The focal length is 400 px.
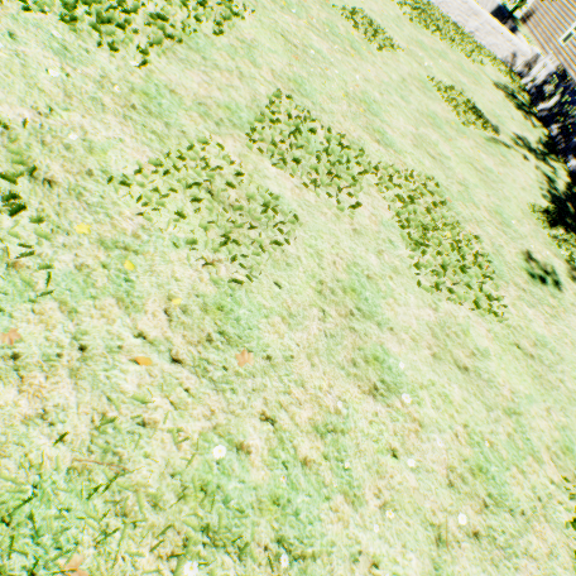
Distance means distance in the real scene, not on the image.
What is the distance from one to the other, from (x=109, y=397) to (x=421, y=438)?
2393 millimetres

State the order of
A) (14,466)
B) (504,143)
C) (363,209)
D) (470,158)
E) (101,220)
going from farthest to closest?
(504,143) > (470,158) > (363,209) > (101,220) > (14,466)

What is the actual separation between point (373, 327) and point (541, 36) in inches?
1217

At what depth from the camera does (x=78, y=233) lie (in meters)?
2.90

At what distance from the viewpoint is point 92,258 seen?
9.41 feet

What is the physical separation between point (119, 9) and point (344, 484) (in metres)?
5.22

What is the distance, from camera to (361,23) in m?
8.40

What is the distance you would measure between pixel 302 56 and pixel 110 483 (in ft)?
20.3

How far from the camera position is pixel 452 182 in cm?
642

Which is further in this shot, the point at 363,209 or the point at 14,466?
the point at 363,209

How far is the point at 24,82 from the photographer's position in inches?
134

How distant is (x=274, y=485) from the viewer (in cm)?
260

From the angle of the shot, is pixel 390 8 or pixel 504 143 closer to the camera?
pixel 504 143

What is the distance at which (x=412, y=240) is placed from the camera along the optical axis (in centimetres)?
483

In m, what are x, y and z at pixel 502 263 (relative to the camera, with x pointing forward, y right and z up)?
(5.73, 3.20, 0.37)

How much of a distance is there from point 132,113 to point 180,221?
126 centimetres

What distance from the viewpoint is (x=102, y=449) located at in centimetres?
231

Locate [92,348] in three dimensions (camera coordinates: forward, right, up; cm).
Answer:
(256, -115, -36)

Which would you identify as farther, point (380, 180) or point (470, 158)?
point (470, 158)

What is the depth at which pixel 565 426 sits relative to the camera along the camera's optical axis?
4.34m

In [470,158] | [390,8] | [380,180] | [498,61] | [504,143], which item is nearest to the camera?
[380,180]

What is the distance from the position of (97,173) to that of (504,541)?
4343 mm

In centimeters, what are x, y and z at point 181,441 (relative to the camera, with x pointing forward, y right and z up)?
(248, -61, -90)
